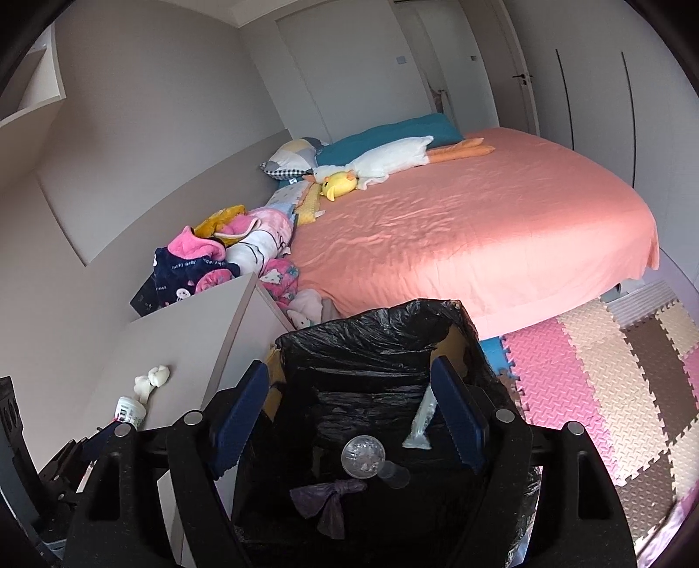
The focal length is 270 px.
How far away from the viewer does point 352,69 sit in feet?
6.605

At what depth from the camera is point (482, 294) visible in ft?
2.644

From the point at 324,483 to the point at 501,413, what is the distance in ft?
1.483

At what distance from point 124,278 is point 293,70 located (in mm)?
2622

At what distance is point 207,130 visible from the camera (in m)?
1.106

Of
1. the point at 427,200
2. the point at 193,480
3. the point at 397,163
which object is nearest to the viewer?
the point at 193,480

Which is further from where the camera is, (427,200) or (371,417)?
(427,200)

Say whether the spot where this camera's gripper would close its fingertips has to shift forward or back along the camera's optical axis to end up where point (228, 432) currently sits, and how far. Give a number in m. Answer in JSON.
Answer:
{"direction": "back", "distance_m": 0.057}

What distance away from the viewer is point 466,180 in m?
1.069

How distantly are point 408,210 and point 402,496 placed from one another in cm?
98.2

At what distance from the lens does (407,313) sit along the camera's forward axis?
15.09 inches

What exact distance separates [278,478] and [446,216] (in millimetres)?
940

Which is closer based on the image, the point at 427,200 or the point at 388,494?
the point at 388,494

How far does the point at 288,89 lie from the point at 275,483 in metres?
3.020

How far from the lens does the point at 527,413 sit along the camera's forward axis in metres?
0.699

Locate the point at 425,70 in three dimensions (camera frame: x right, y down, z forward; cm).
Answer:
(106.2, -314.2, 266.8)

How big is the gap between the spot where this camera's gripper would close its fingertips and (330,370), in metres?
0.358

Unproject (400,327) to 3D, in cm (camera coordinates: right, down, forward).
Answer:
(7.5, 5.0, 39.5)

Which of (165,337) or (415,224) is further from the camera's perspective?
(415,224)

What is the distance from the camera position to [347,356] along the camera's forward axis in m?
0.446

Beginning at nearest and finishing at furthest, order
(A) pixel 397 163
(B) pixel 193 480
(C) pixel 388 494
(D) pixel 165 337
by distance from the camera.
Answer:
1. (B) pixel 193 480
2. (C) pixel 388 494
3. (D) pixel 165 337
4. (A) pixel 397 163

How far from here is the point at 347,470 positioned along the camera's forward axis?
15.67 inches

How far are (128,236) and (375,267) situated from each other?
816 millimetres

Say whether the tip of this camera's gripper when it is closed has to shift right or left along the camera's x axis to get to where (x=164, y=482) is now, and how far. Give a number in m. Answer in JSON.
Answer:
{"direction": "left", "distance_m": 0.212}

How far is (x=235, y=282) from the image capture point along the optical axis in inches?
18.21

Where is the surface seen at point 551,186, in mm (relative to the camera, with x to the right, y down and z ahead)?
(825, -442, 804)

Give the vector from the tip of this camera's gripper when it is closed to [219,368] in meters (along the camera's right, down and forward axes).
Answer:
(-0.175, 0.063, 0.191)
